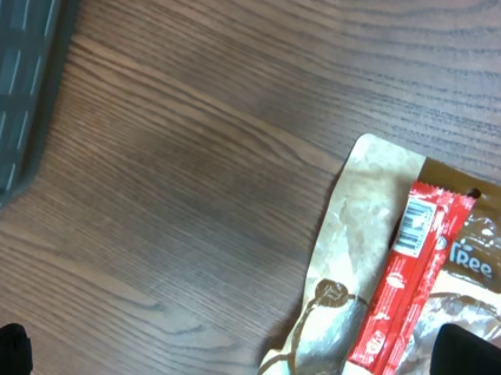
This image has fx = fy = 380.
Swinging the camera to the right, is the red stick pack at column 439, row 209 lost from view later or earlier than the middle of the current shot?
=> Later.
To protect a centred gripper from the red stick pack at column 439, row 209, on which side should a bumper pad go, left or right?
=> Right.
